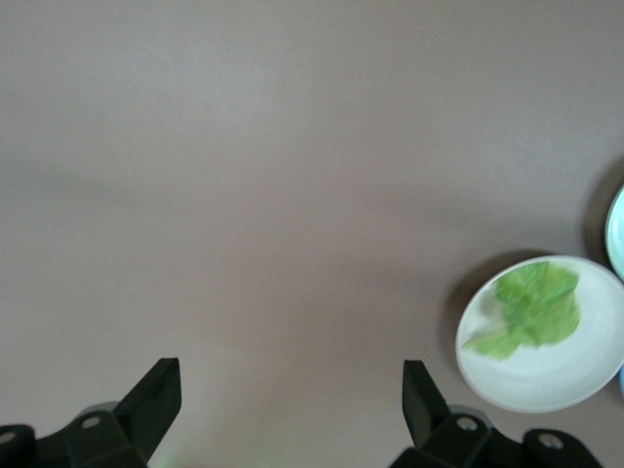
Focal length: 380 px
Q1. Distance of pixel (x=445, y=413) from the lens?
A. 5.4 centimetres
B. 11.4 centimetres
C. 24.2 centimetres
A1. B.

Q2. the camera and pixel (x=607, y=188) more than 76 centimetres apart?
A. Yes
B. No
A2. B.

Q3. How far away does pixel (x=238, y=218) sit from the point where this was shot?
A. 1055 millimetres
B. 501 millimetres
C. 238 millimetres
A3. B.

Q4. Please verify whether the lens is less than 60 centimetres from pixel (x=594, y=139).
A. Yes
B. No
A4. A.

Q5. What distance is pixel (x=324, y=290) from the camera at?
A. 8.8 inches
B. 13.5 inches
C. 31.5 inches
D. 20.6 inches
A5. D.

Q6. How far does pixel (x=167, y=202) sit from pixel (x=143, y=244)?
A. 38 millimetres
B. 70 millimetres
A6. B.

